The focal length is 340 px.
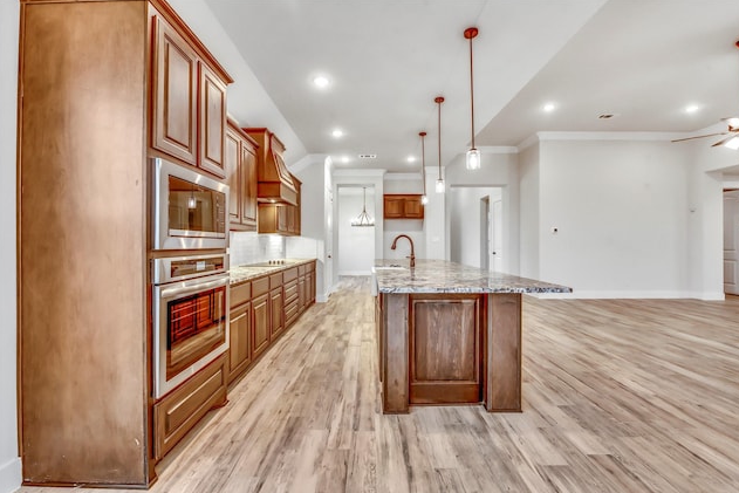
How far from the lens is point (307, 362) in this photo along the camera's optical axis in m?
3.27

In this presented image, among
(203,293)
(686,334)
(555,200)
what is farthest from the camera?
(555,200)

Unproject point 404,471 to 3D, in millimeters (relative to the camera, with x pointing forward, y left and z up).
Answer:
(1694, -176, -1125)

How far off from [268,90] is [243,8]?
1.44 m

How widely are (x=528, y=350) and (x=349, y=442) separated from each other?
2373mm

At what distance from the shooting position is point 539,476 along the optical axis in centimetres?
165

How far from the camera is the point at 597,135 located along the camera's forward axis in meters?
6.08

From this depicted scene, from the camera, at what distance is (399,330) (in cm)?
227

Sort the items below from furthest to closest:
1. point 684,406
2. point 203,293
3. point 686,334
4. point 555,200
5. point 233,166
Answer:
point 555,200, point 686,334, point 233,166, point 684,406, point 203,293

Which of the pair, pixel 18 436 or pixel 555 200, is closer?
pixel 18 436

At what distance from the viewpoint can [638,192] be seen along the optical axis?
612 cm

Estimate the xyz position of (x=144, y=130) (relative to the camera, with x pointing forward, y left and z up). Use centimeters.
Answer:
(154, 102, 53)

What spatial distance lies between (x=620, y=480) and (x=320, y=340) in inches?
117

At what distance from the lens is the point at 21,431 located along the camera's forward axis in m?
1.55

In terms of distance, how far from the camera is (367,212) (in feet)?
37.9

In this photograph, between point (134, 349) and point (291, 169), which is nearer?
point (134, 349)

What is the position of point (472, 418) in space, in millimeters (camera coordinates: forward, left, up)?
(2203, -671, -1121)

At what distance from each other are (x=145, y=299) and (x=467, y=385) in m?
2.02

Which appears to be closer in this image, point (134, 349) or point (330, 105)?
point (134, 349)

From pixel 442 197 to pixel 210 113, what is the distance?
624 cm

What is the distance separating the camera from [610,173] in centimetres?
612

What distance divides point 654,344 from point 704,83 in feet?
10.6

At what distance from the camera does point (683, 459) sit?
5.78ft
